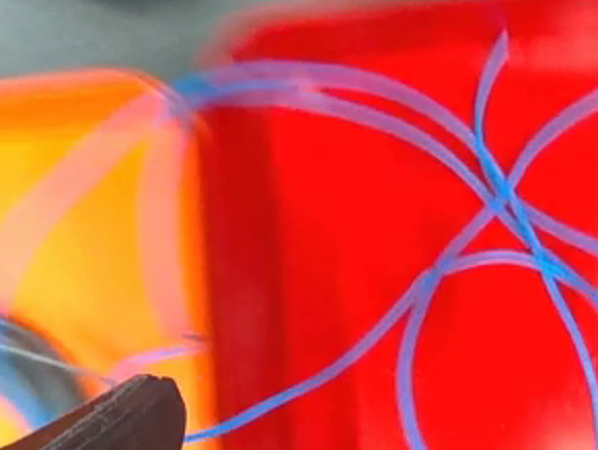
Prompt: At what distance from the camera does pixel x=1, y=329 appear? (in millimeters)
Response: 281 millimeters

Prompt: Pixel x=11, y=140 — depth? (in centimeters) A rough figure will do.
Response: 29 centimeters

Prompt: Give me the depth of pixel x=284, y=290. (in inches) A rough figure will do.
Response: 10 inches

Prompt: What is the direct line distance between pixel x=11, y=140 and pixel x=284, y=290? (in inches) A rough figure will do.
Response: 4 inches

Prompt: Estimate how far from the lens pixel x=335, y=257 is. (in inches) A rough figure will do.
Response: 10 inches

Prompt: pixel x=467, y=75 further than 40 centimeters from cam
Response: no

